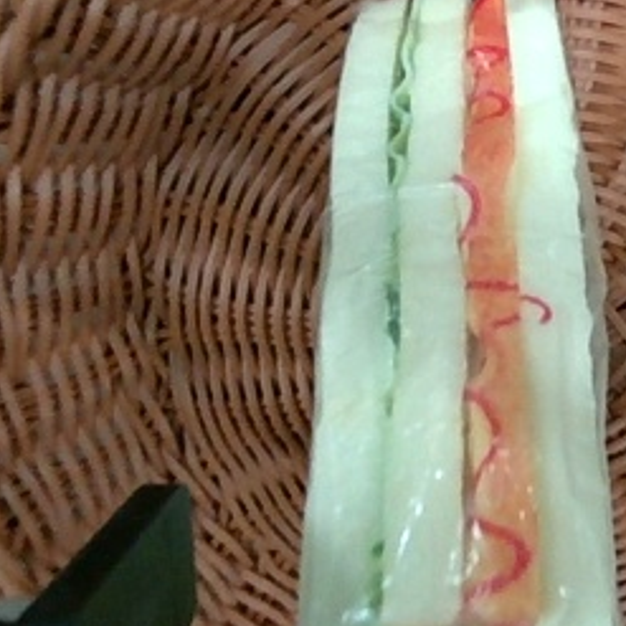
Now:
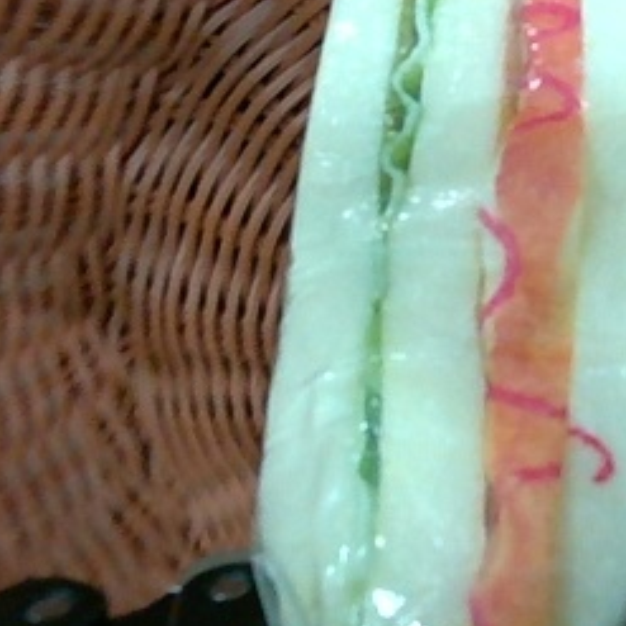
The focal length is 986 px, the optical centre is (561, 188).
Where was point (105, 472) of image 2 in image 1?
[146, 453]
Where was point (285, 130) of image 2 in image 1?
[306, 136]
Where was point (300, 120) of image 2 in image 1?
[319, 129]
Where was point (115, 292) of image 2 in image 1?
[152, 290]
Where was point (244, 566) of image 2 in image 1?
on the gripper
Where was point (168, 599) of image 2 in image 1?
on the gripper
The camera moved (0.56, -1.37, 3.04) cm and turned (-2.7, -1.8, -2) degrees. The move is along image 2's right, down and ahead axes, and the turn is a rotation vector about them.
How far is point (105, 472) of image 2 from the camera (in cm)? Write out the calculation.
In image 1: (146, 453)
Lens distortion: small
Without the rotation = (146, 453) rotated by (2.7, 1.8, 2) degrees = (178, 387)
Parallax in y = 387 - 472 = -85 px
Pixels from centre = 387 - 188 = 199 px
Depth = (focal length * move down - pixels from centre * move ahead) / parallax = (986 * (-1.37) - 199 * 3.04) / (-85) = (-1350.82 - 604.96) / (-85) = -1955.78 / (-85) = 23.0 cm
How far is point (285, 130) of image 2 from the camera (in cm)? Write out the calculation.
In image 1: (306, 136)
Lens distortion: small
Without the rotation = (306, 136) rotated by (2.7, 1.8, 2) degrees = (341, 82)
Parallax in x = 341 - 285 = 56 px
Pixels from centre = 341 - 561 = -220 px
Depth = (focal length * move right - pixels from centre * move ahead) / parallax = (986 * 0.56 - (-220) * 3.04) / 56 = (552.16 - (-668.8)) / 56 = 1220.96 / 56 = 21.8 cm
